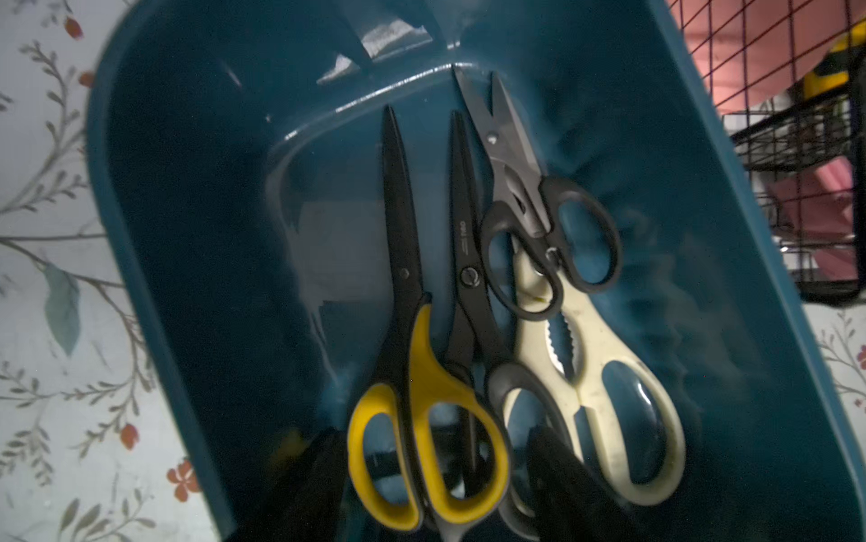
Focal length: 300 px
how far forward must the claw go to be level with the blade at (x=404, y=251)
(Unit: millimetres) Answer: 63 mm
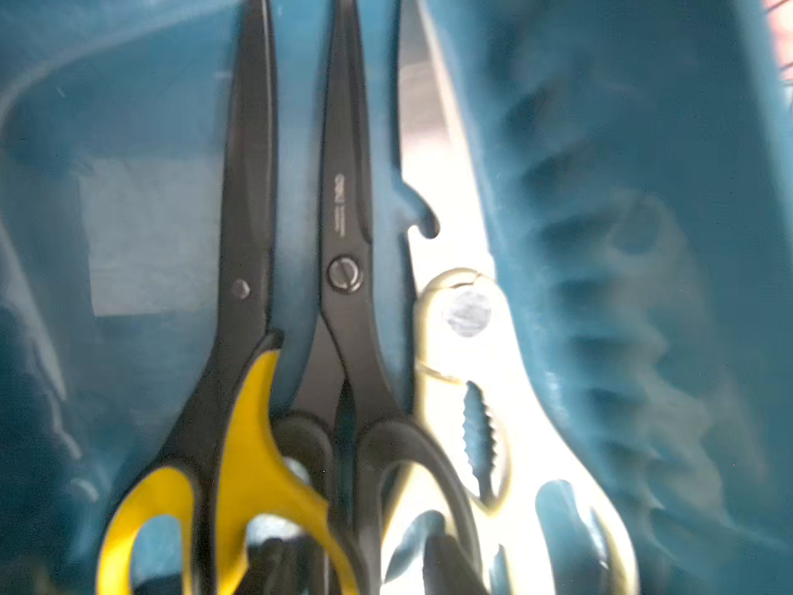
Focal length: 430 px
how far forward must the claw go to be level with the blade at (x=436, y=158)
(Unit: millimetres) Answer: 59 mm
